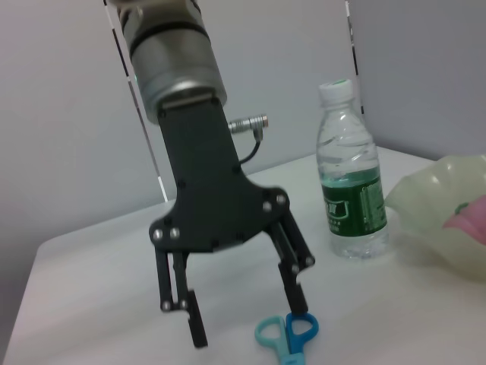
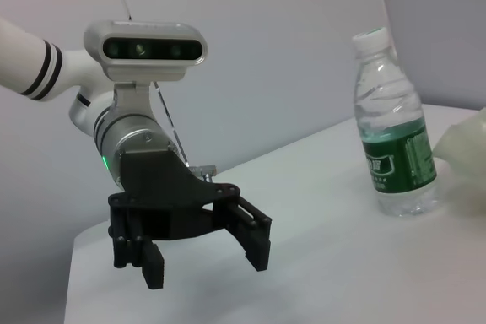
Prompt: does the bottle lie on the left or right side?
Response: right

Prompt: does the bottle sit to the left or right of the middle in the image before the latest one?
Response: right

